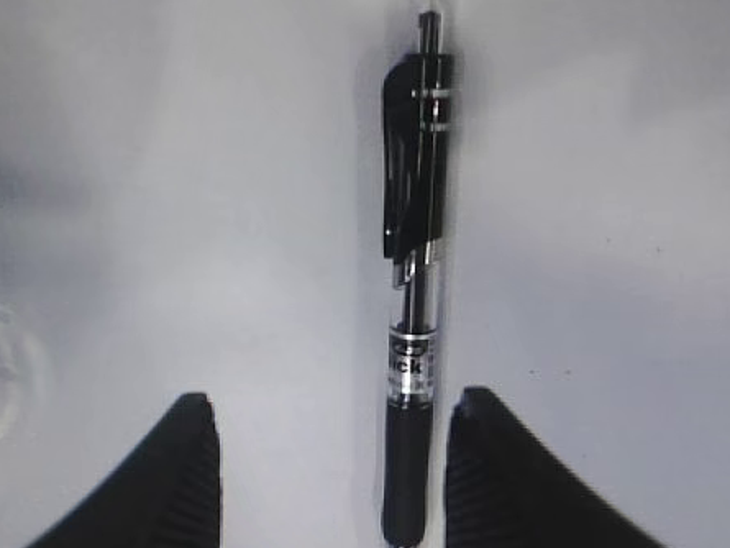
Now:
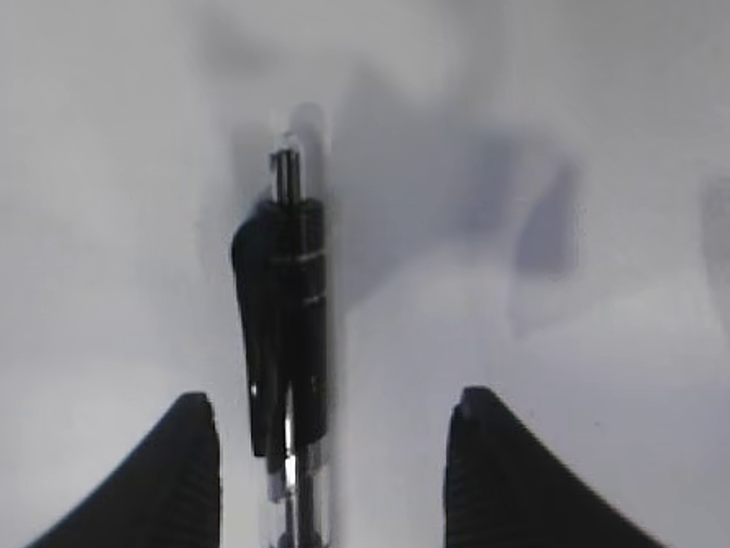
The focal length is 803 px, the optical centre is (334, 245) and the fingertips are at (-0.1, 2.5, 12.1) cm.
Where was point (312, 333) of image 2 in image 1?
[438, 153]
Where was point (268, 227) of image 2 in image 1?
[412, 68]
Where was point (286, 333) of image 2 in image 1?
[419, 151]
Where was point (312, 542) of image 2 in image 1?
[423, 323]
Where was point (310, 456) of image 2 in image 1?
[427, 253]
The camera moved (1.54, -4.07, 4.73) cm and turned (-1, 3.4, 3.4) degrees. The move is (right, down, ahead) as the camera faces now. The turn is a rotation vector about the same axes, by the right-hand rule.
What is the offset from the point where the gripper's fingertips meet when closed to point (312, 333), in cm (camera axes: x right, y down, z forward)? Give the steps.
Match in image 1: (438, 153)
Lens distortion: small
Without the rotation = (438, 153) rotated by (1, -3.4, -3.4) degrees = (384, 135)
Parallax in y = 135 - 333 = -198 px
Pixels from centre = 135 - 245 = -110 px
Depth = (focal length · move down - pixels from centre · move ahead) / parallax = (803 · (-4.07) - (-110) · 4.73) / (-198) = (-3268.21 - (-520.3)) / (-198) = -2747.91 / (-198) = 13.9 cm
Right of the camera = (x - centre x) · depth / focal length = (312 - 334) · 13.9 / 803 = -0.4 cm
Down from the camera = (y - centre y) · depth / focal length = (333 - 245) · 13.9 / 803 = 1.5 cm
From the fingertips = (right, down, depth) - fingertips = (-0.4, 1.5, 13.9) - (-0.1, 2.5, 12.1) = (-0.3, -1.0, 1.8) cm
Between the fingers? no
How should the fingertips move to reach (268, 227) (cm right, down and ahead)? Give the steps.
Match in image 1: (412, 68)
Lens distortion: small
Without the rotation = (412, 68) rotated by (1, -3.4, -3.4) degrees = (353, 51)
Parallax in y = 51 - 227 = -176 px
Pixels from centre = 51 - 245 = -194 px
Depth = (focal length · move down - pixels from centre · move ahead) / parallax = (803 · (-4.07) - (-194) · 4.73) / (-176) = (-3268.21 - (-917.62)) / (-176) = -2350.59 / (-176) = 13.4 cm
Right of the camera = (x - centre x) · depth / focal length = (268 - 334) · 13.4 / 803 = -1.1 cm
Down from the camera = (y - centre y) · depth / focal length = (227 - 245) · 13.4 / 803 = -0.3 cm
From the fingertips = (right, down, depth) - fingertips = (-1.1, -0.3, 13.4) - (-0.1, 2.5, 12.1) = (-1.0, -2.8, 1.3) cm
Between the fingers? no
